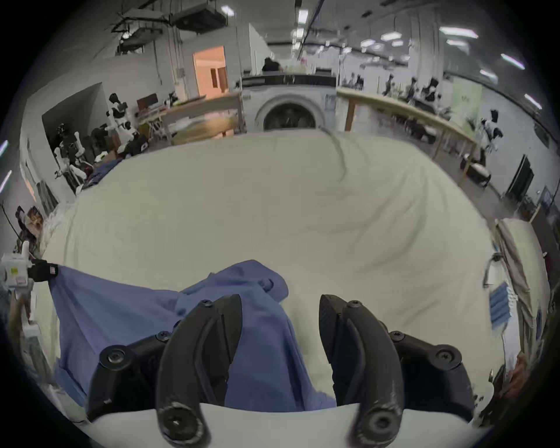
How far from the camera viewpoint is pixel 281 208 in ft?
0.999

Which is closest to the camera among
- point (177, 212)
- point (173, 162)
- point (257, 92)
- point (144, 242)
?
point (144, 242)

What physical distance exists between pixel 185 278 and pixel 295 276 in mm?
165

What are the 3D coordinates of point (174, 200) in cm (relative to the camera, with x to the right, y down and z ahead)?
(-25.3, -5.7, 34.5)

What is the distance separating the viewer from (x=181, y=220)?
0.299 metres

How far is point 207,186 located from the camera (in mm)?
369

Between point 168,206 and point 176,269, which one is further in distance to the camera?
point 168,206

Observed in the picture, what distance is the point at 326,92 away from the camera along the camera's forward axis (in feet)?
2.502

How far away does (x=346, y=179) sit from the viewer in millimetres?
359

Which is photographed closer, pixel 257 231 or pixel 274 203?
pixel 257 231

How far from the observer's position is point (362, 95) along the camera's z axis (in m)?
0.722

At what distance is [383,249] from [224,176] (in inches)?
15.09

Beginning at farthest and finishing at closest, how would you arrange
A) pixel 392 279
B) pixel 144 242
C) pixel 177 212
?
pixel 177 212
pixel 144 242
pixel 392 279

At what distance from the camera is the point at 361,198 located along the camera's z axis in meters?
0.317

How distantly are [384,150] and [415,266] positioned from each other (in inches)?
18.56

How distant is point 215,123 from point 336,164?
59.29 inches

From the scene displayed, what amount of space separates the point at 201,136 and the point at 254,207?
1.212 metres

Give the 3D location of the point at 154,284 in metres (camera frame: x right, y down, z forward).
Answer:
(-0.203, 0.098, 0.207)

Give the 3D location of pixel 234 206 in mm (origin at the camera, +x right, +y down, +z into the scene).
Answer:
(-89, -35, 316)

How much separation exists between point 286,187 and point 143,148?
3.813 meters

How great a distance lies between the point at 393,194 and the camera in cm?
32.4

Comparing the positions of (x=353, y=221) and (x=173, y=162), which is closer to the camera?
(x=353, y=221)

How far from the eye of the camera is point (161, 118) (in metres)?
0.958
